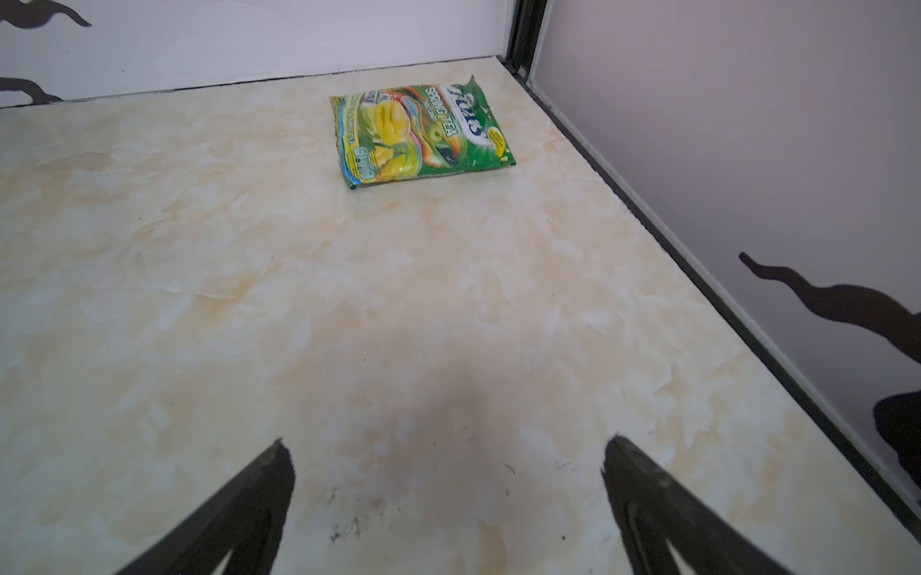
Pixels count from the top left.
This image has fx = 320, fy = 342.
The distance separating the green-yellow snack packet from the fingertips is 25 cm.
